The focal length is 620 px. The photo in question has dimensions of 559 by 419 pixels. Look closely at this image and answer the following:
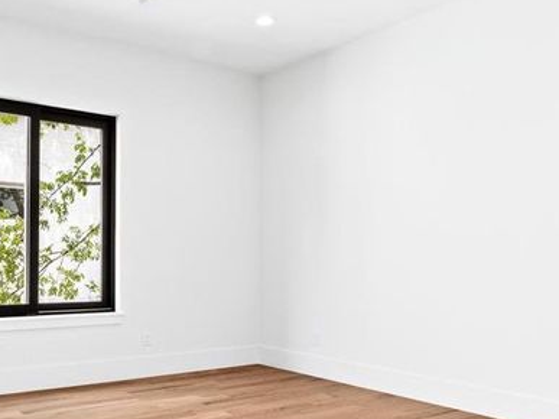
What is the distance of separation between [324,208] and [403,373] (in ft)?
4.93

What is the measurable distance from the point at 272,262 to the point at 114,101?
6.63ft

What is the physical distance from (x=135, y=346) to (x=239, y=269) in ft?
4.16

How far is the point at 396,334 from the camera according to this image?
469cm

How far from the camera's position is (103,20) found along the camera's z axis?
456cm

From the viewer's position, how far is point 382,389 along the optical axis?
4.70 meters

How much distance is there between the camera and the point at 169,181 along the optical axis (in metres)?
5.29

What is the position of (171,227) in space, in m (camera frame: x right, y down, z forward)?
(-0.94, 0.16, 5.25)

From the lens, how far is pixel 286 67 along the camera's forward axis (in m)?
5.78

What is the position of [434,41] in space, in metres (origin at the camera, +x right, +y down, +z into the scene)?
(1.04, -1.15, 4.65)

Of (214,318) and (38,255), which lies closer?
(38,255)

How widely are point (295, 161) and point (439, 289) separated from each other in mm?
1809

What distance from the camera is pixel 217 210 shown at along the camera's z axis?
18.4ft

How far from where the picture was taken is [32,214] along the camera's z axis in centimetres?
458

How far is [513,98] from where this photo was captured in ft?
13.7

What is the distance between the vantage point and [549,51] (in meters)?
4.04

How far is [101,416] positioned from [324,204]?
2.60 metres

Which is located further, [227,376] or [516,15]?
[227,376]

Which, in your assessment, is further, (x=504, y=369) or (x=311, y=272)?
(x=311, y=272)

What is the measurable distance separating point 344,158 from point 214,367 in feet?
6.97

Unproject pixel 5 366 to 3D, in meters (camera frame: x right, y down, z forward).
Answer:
(-1.98, 1.13, 4.16)
